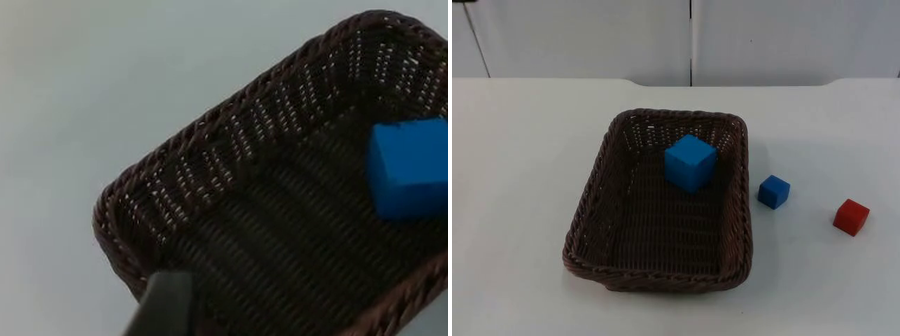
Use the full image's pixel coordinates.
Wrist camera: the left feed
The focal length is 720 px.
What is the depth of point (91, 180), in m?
0.577
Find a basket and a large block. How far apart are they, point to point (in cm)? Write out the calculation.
Basket: at (198, 137), depth ≈ 50.8 cm
Large block: at (414, 168), depth ≈ 47.8 cm
Gap in the image plane ≈ 14.3 cm
Depth gap = 50.8 - 47.8 = 3.0 cm
Total distance = √(gap in the image plane² + depth gap²) = √(14.3² + 3.0²) = 14.6 cm
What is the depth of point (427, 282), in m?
0.431
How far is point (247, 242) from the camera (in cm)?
51.8
